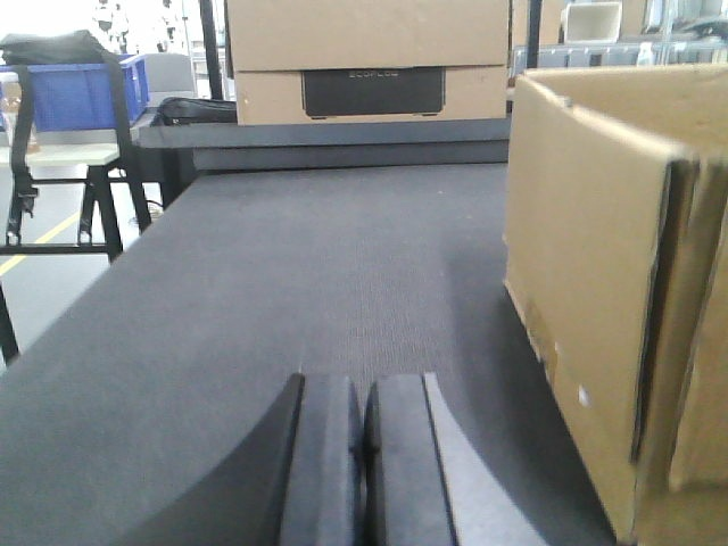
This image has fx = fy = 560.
The dark label — real length? Answer in m.
Answer: 0.24 m.
Which is farther from the spot the photo was taken from, the blue bin or the dark label?
Answer: The blue bin.
How far does the blue bin sit from the dark label? Answer in m.
Answer: 0.87 m.
Tell me how wide the dark label is. Answer in m.
Answer: 0.08 m.
